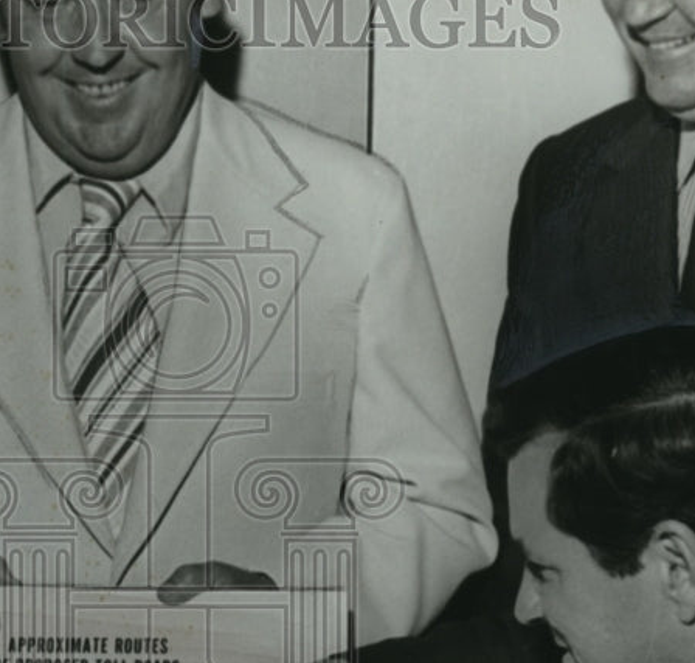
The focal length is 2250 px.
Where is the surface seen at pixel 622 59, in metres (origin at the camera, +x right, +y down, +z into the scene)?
(0.40, -0.40, 3.37)

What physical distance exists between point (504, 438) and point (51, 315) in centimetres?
68

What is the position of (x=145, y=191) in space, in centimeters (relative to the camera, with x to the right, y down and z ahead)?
(-30, -20, 330)

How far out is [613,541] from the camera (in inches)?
124

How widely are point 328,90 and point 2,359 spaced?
0.62 meters

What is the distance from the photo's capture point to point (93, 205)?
329 cm

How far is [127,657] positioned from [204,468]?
30cm

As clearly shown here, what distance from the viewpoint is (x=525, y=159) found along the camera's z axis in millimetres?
3394

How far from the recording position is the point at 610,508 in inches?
124

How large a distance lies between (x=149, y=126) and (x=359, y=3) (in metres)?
0.36

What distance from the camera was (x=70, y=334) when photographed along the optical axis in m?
3.26

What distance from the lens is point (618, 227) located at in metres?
3.34

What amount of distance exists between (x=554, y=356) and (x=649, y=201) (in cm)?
27

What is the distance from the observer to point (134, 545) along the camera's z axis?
127 inches

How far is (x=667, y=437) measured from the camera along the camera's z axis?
3.16 metres

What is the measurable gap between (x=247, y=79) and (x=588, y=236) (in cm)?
55

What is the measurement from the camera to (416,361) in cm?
331

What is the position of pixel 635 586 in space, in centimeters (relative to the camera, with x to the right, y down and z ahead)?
(40, 35, 312)
